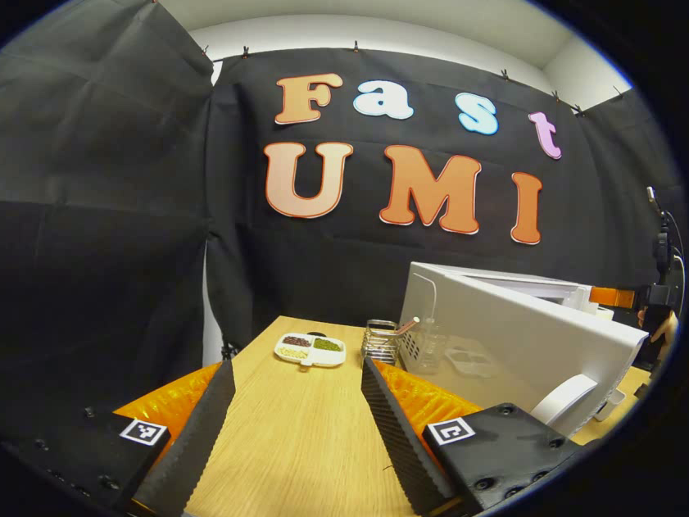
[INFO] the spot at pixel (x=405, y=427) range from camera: 8 cm
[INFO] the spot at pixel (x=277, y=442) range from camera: 24 cm
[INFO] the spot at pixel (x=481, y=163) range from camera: 84 cm
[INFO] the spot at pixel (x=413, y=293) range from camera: 60 cm
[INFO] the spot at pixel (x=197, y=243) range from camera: 85 cm
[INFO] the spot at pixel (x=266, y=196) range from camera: 91 cm
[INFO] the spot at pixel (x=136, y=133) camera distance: 48 cm
